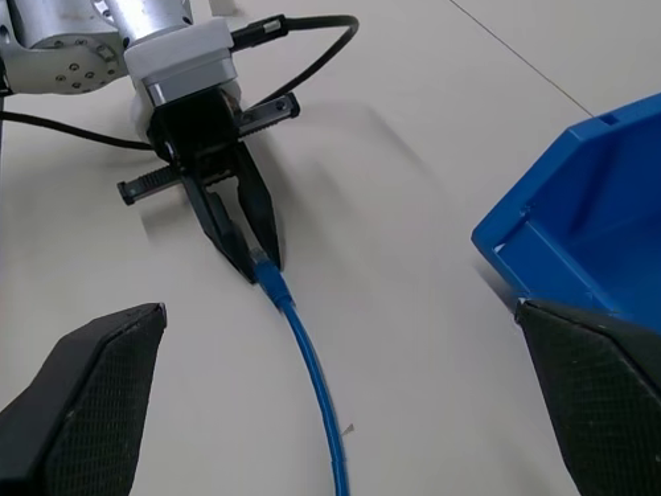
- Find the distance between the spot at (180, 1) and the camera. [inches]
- 11.5 in
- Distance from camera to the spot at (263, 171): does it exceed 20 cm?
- yes
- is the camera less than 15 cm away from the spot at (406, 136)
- no
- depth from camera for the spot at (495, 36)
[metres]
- 0.437 m
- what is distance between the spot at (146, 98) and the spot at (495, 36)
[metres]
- 0.297 m
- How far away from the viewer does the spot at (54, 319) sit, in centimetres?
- 28.9 cm
